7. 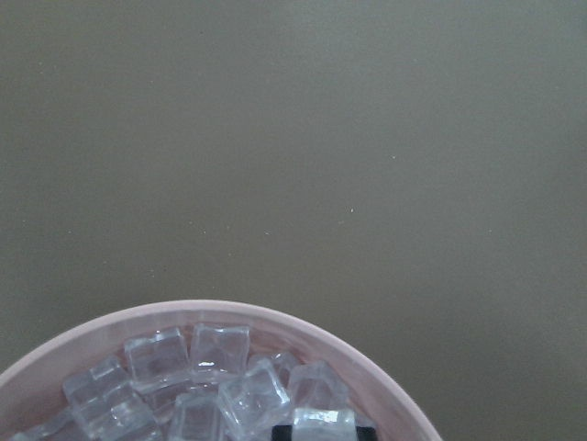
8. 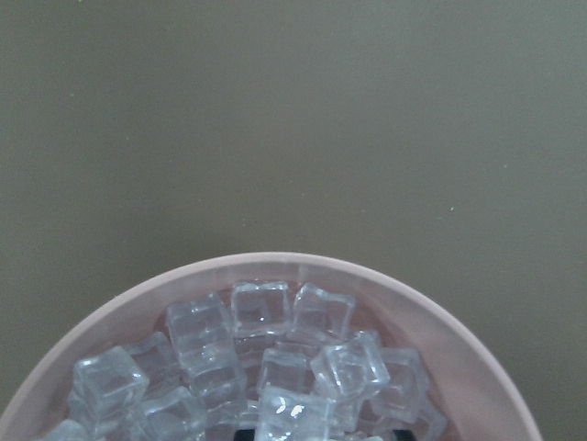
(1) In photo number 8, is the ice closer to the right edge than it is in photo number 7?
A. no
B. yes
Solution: B
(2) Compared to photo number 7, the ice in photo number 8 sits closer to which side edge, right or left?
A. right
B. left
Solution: A
